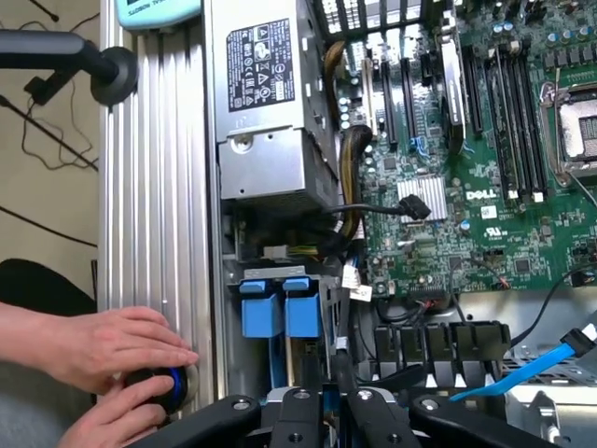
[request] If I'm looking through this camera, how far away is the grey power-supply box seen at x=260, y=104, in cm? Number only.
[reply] 26.4
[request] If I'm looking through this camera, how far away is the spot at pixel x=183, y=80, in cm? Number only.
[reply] 48.9
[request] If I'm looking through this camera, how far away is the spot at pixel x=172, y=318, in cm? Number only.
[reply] 45.5
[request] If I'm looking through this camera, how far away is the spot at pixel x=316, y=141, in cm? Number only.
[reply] 28.6
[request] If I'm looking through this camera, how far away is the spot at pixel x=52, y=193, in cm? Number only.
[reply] 165.9
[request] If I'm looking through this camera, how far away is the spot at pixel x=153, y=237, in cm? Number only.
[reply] 47.6
